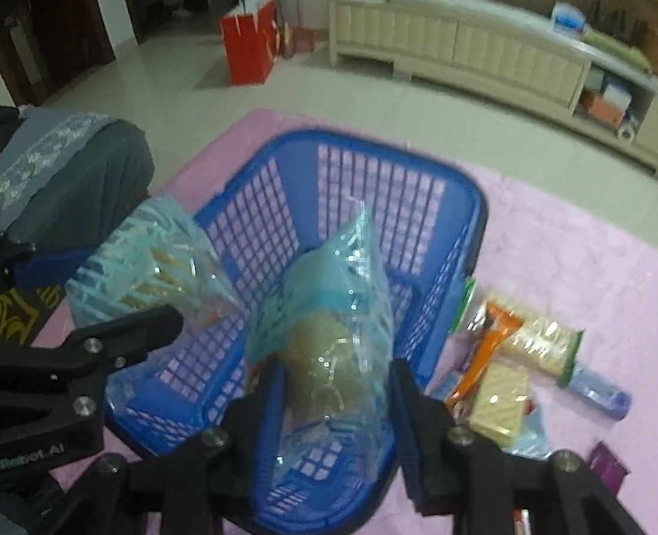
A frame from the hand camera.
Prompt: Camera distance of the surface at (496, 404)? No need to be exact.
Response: Around 25 cm.

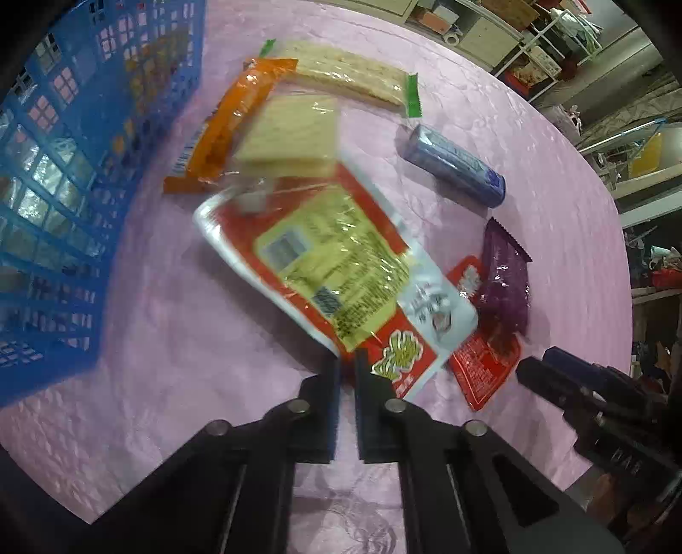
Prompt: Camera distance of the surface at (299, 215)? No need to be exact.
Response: Around 12 cm.

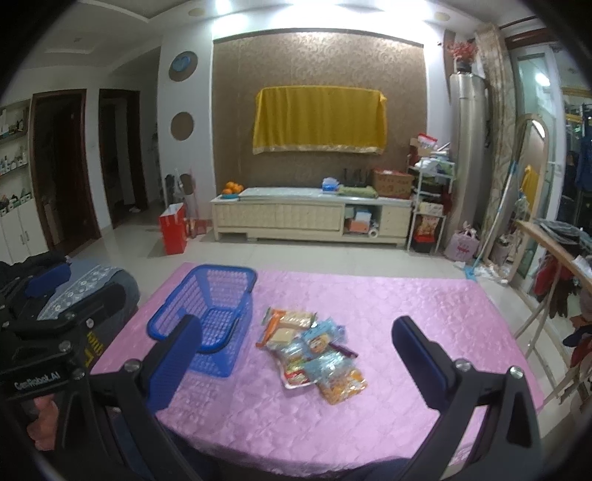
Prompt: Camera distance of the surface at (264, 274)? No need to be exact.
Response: Around 75 cm.

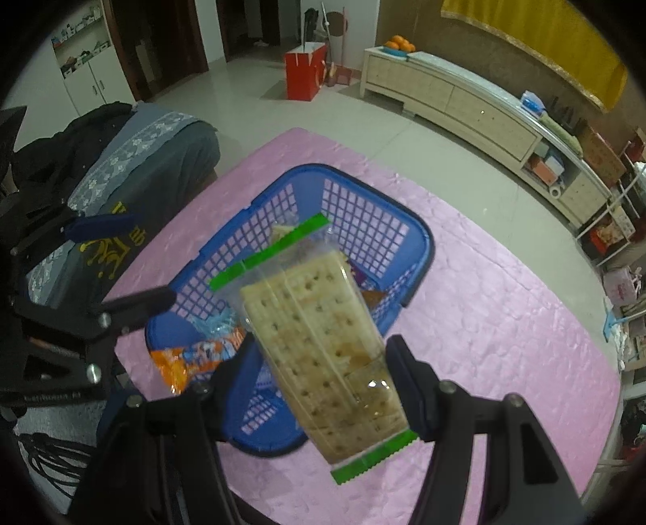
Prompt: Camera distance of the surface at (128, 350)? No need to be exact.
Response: Around 28 cm.

